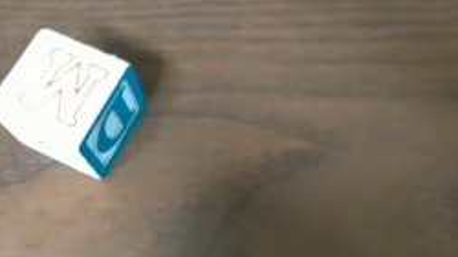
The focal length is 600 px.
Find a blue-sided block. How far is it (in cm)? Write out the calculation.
Location: (68, 103)
Edges: (11, 71), (132, 132)
Size in the image = √((132 - 11)² + (132 - 71)²) = 136 px
True size ≈ 4.0 cm
Depth = focal length × true size / size in the image = 600 × 4.0 / 136 = 17.6 cm
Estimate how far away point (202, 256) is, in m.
0.173
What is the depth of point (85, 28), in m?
0.207
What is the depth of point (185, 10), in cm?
21.0
